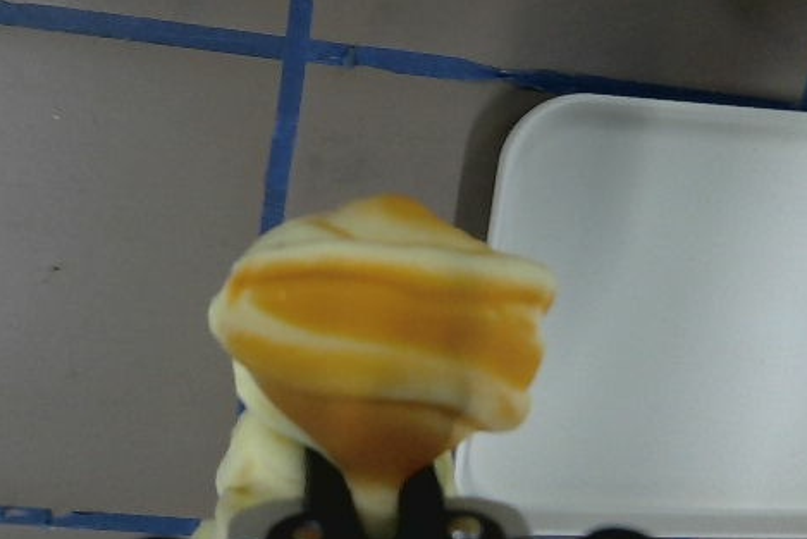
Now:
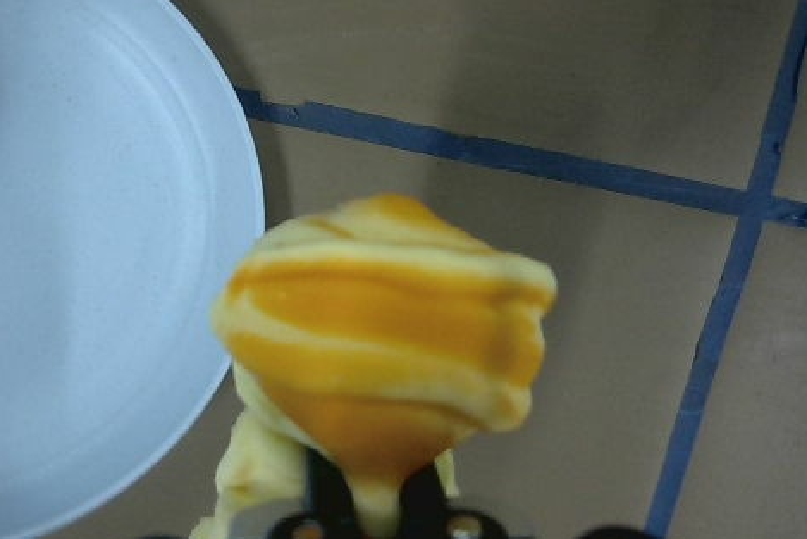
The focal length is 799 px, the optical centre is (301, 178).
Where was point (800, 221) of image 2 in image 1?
[339, 60]
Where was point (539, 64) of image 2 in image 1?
out of view
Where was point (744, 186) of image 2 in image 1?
[283, 32]
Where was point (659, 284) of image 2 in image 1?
[221, 125]
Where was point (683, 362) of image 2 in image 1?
[256, 192]
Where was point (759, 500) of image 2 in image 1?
hidden
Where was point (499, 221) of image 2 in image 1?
[64, 77]
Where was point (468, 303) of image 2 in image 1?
moved
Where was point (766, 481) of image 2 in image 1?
hidden
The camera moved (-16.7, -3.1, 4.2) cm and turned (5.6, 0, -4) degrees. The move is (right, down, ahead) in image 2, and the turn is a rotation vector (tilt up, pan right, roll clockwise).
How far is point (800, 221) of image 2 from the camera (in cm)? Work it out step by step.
Match in image 1: (339, 60)
Lens distortion: small
Without the rotation = (339, 60) rotated by (-5.6, 0, 4) degrees = (344, 142)
Parallax in x = 344 − 800 = -456 px
Pixels from centre = 344 − 301 = 43 px
Depth = (focal length × move right − pixels from centre × move ahead) / parallax = (799 × (-16.7) − 43 × 4.2) / (-456) = (-13343.3 − 180.6) / (-456) = -13523.9 / (-456) = 29.7 cm
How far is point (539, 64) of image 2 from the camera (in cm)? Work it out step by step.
Match in image 1: out of view, so can't triangulate
Estimated depth ≈ 27.9 cm
